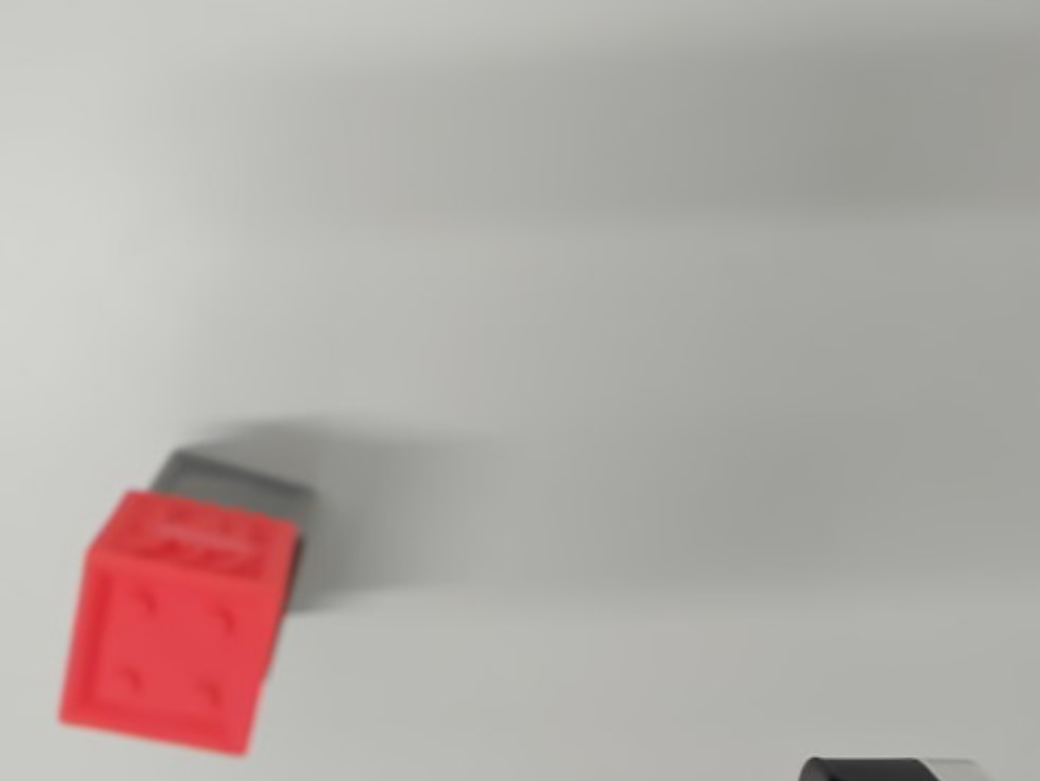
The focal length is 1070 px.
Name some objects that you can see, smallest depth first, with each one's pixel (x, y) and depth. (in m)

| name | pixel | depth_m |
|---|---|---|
| red plastic cube | [183, 599] | 0.298 |
| gray block | [187, 474] | 0.379 |

